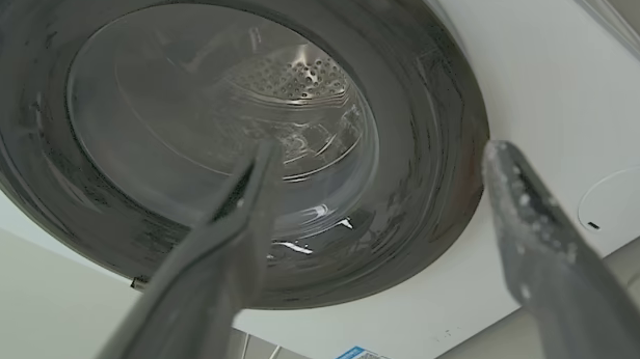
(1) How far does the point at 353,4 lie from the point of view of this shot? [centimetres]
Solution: approx. 36.1 cm
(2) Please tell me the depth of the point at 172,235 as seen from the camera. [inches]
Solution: approx. 23.7 in
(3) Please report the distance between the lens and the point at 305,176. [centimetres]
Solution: approx. 59.9 cm
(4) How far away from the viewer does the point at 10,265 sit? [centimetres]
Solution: approx. 122.7 cm
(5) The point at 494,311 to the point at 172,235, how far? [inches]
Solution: approx. 16.8 in
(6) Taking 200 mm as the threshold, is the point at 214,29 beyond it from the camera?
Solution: yes
